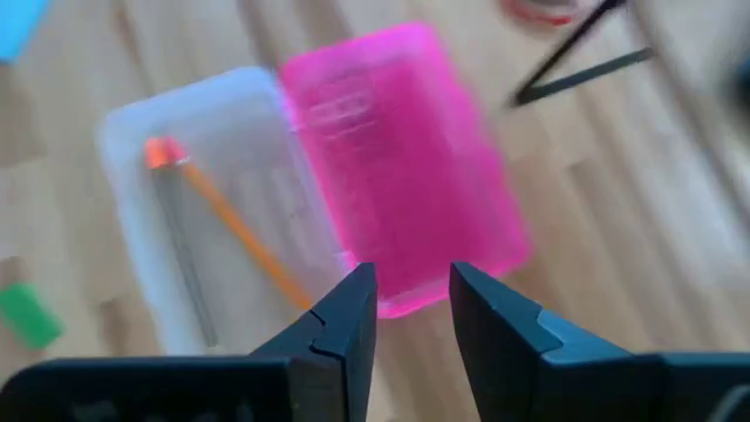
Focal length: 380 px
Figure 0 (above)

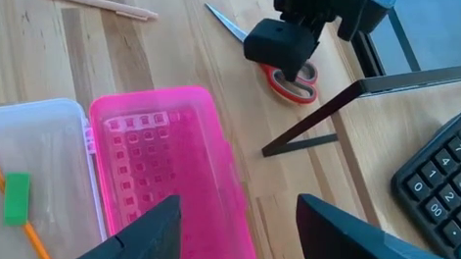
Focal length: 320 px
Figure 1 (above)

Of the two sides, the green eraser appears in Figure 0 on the left.
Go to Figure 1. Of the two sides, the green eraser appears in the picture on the left.
